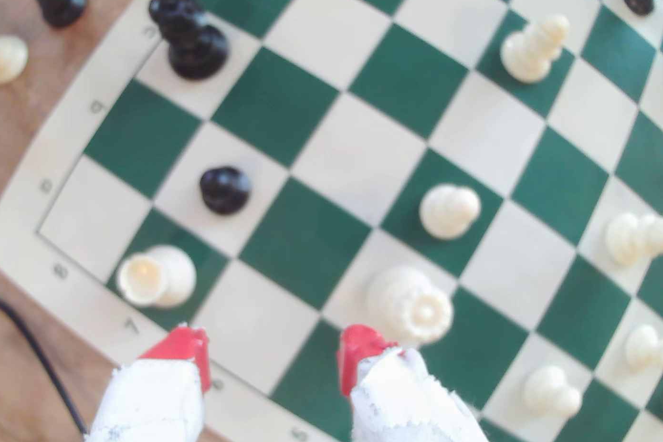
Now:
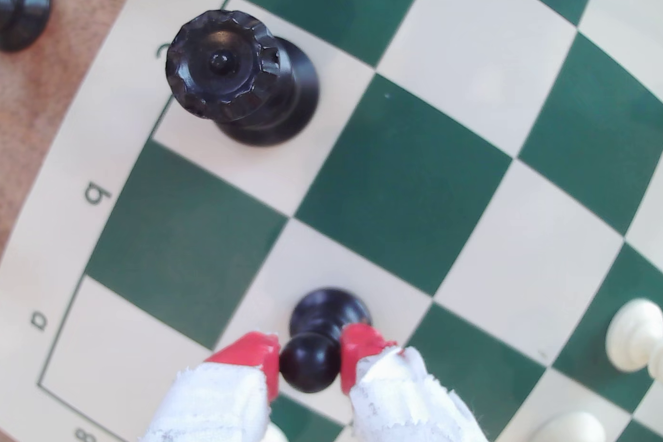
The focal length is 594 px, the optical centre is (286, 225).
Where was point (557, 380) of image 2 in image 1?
[383, 239]
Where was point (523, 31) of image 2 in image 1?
[353, 21]
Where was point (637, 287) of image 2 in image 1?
[441, 176]
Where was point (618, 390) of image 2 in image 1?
[439, 254]
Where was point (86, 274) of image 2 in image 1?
[83, 154]
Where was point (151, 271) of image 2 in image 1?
[123, 152]
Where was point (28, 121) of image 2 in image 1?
[62, 66]
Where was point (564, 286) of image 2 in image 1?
[382, 172]
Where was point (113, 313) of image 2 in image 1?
[96, 178]
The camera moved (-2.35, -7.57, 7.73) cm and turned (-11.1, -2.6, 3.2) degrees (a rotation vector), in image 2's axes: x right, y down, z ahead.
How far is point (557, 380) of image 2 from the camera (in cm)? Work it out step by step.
Same point in image 1: (383, 239)
Lens distortion: too large to triangulate
Depth by eye ≈ 12.7 cm
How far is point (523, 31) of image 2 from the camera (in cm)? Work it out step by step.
Same point in image 1: (353, 21)
Lens distortion: too large to triangulate
Depth by eye ≈ 11.5 cm
